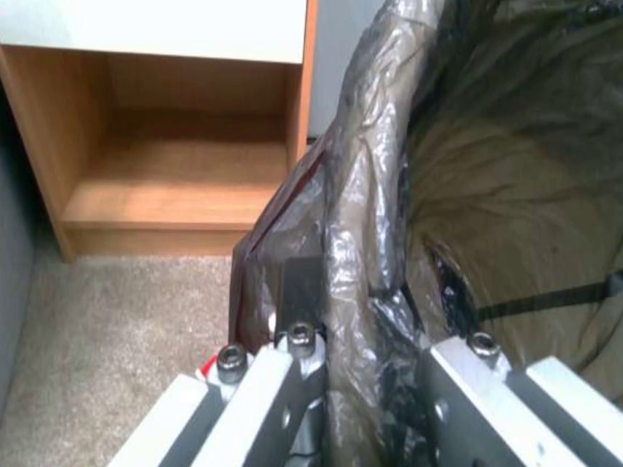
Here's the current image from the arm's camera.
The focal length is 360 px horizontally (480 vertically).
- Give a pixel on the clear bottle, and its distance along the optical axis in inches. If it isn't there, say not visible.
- not visible
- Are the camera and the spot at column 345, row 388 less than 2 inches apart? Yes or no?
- No
